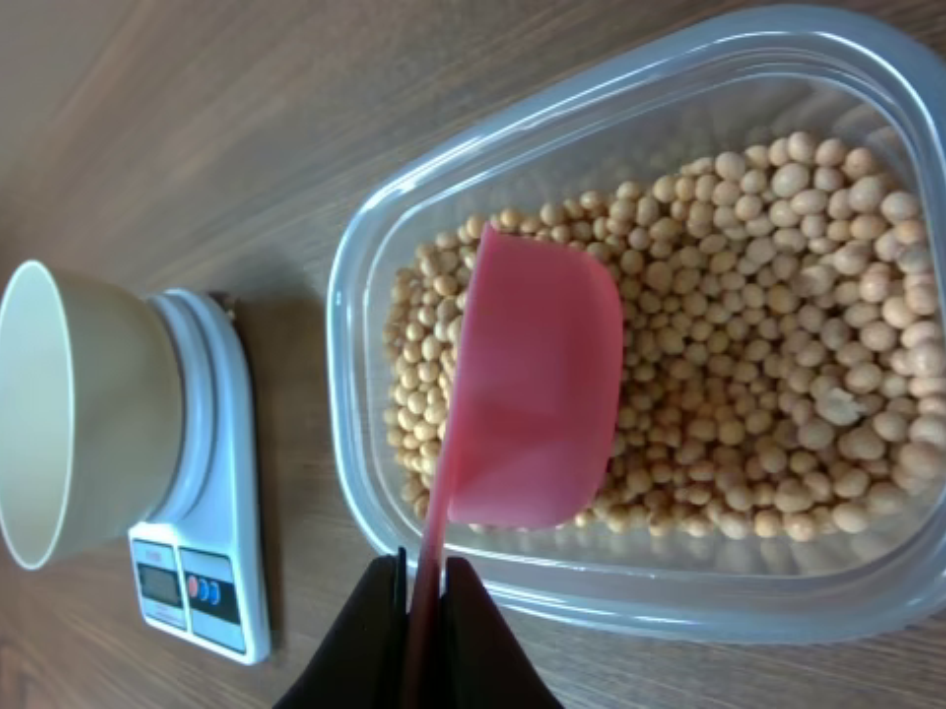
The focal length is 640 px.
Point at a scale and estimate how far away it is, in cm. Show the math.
Location: (196, 542)
Edges: (177, 289), (203, 647)
Size in the image = √((203 - 177)² + (647 - 289)²) = 359 px
Real size ≈ 21.5 cm
Depth = focal length · real size / size in the image = 640 · 21.5 / 359 = 38.3 cm
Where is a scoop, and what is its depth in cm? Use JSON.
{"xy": [533, 412], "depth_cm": 13.3}
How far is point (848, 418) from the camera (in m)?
0.134
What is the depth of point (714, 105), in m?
0.133
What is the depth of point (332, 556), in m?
0.316
